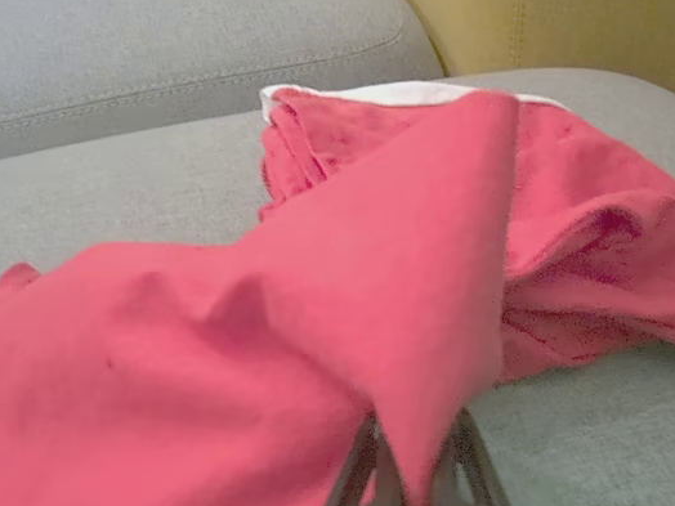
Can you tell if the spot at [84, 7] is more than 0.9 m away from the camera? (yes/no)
no
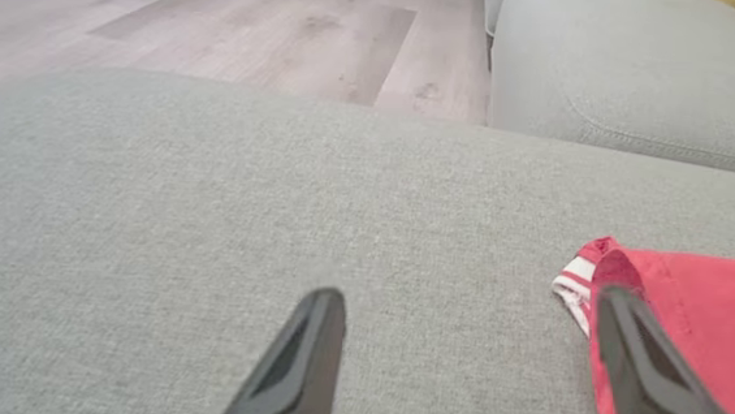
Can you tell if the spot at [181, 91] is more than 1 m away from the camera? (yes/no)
no
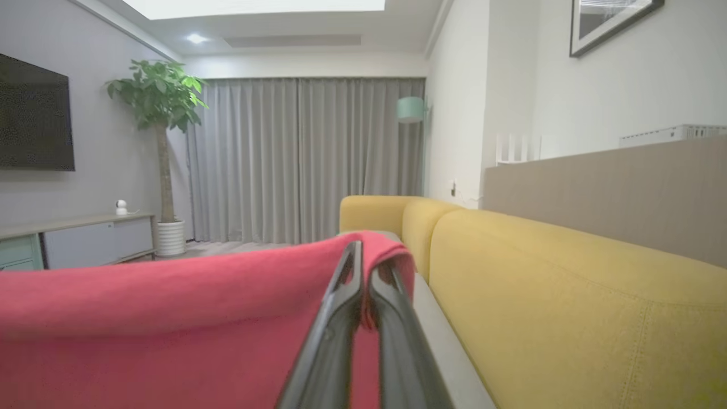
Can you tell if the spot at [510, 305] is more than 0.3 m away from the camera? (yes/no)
yes
